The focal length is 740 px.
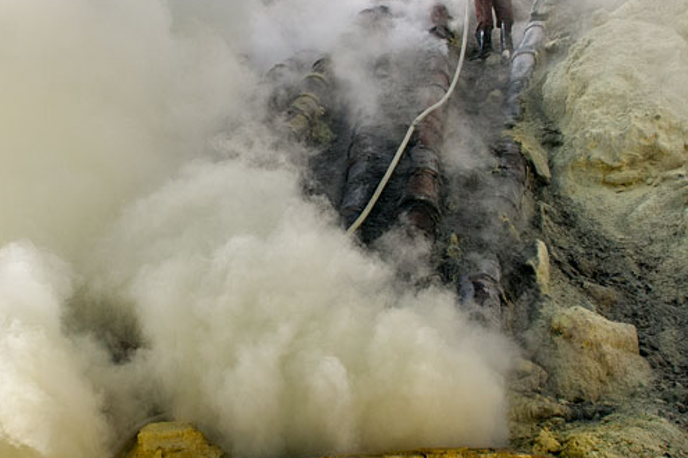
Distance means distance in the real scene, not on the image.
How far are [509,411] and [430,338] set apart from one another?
0.63 meters

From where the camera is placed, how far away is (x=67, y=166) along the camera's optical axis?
6.29m

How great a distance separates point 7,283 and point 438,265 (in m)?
2.97

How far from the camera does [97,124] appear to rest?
6.74 meters

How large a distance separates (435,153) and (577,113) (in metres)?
1.26

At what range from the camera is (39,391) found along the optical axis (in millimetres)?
3789

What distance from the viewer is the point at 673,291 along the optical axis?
543 cm

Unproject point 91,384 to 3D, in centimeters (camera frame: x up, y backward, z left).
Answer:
(-92, -439, 152)

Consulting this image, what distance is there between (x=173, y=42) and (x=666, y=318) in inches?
220

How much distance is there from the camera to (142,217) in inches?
229

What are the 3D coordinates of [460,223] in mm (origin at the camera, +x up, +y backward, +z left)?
(64, -5990, -893)

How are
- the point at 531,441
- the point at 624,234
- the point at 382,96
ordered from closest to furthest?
the point at 531,441 < the point at 624,234 < the point at 382,96

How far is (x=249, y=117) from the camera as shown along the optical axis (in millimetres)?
7750

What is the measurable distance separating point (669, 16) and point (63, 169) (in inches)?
228

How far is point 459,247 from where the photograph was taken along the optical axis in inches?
224

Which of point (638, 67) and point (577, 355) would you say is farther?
point (638, 67)

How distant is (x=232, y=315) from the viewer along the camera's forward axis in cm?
445

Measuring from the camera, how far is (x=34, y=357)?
397cm

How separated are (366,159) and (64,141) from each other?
2.75 metres

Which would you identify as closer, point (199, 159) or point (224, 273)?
point (224, 273)

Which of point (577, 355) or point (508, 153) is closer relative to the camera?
point (577, 355)

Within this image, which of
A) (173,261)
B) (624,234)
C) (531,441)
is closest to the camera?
(531,441)

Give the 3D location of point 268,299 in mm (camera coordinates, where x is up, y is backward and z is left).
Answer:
(-413, -4468, 462)
